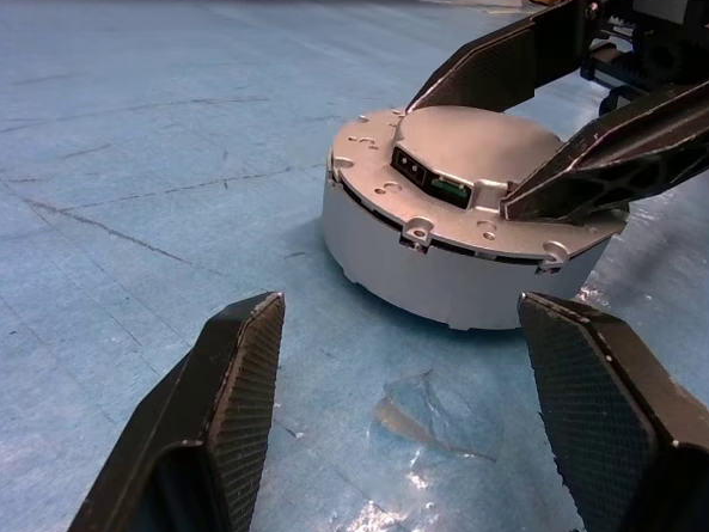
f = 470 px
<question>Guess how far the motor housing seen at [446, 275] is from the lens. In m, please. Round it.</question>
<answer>approximately 0.12 m</answer>
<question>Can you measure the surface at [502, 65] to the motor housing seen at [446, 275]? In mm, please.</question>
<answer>approximately 89 mm</answer>
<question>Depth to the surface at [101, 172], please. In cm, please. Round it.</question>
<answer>approximately 18 cm</answer>
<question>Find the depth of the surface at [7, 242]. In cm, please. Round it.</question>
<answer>approximately 14 cm</answer>
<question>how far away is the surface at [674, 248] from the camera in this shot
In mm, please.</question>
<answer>approximately 214 mm</answer>
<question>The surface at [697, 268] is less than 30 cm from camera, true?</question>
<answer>yes</answer>
